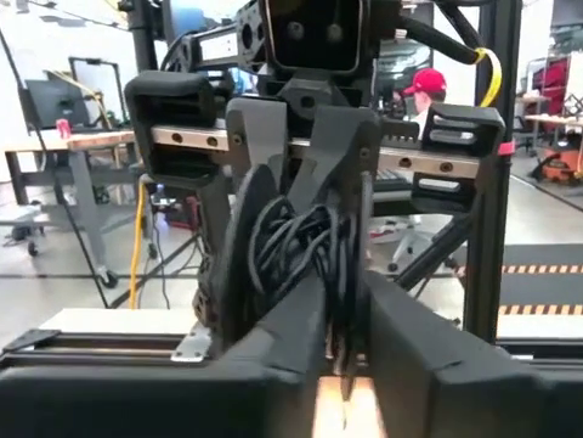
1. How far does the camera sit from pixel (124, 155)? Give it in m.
3.095 metres
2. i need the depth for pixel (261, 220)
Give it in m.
0.122 metres
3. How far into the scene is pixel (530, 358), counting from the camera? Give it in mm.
538 millimetres
